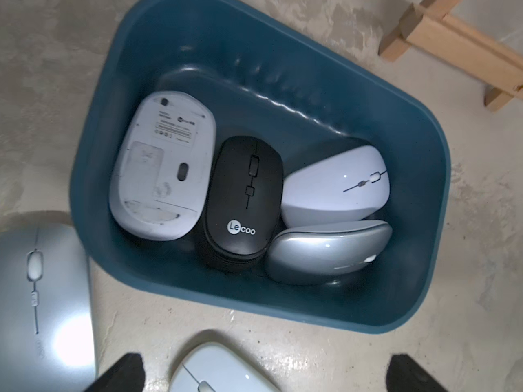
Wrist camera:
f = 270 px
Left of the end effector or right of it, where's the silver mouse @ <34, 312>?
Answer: Left
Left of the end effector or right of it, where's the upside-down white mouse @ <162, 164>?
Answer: Left
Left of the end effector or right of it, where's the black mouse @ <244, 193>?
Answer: Left
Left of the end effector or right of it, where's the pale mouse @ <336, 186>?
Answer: Right
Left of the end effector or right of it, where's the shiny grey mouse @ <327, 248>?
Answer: Right
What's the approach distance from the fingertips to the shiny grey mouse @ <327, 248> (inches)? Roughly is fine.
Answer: 5 in
